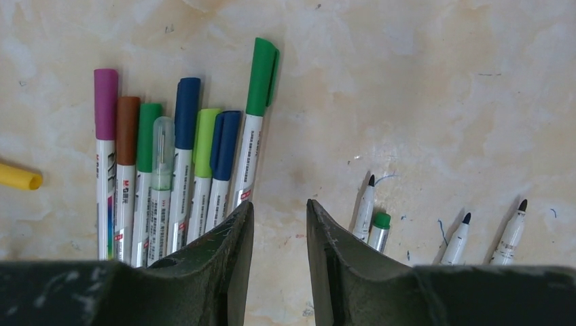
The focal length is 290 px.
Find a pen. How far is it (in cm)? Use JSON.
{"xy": [267, 53], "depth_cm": 16.1}
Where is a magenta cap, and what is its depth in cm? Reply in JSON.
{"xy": [104, 75], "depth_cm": 16.8}
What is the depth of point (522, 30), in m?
0.16
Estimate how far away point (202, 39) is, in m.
0.17
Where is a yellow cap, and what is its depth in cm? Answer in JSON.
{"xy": [17, 178], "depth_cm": 18.3}
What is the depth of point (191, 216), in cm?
18.2
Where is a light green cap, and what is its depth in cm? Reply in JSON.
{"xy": [206, 113], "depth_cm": 16.8}
